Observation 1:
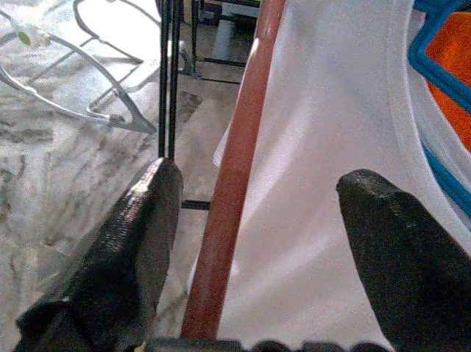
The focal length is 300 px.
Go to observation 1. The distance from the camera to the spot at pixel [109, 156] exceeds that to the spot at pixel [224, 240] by 89.4 centimetres.
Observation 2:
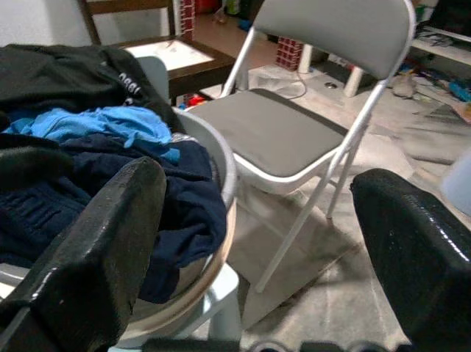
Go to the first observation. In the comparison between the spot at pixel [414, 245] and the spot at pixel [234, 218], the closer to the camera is the spot at pixel [414, 245].
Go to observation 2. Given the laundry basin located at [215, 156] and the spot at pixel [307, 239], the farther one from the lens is the spot at pixel [307, 239].
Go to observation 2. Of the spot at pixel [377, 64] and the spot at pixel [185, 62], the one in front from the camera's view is the spot at pixel [377, 64].
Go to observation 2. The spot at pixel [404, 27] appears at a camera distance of 66.3 centimetres.
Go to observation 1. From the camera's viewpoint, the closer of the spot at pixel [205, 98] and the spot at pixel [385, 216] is the spot at pixel [385, 216].
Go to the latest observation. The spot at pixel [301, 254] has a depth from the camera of 102.9 centimetres.
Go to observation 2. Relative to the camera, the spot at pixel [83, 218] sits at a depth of 6.6 centimetres.
